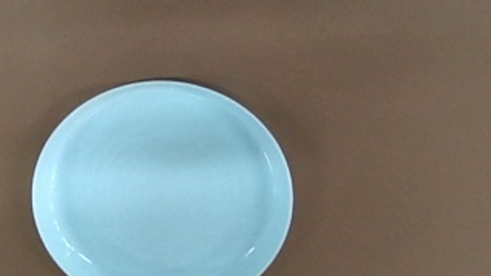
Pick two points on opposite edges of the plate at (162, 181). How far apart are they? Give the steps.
Real size ≈ 18.7 cm
Edge pixels: (33, 196), (292, 196)
Size in the image = 292 − 33 = 259 px
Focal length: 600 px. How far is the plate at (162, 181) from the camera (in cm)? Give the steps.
Distance from the camera = focal length × real size ÷ size in the image = 600 × 18.7 ÷ 259 = 43.3 cm
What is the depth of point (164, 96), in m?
0.41
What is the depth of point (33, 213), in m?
0.43
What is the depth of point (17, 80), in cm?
41.0
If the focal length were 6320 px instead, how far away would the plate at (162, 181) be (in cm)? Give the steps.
Distance from the camera = focal length × real size ÷ size in the image = 6320 × 18.7 ÷ 259 = 456.3 cm
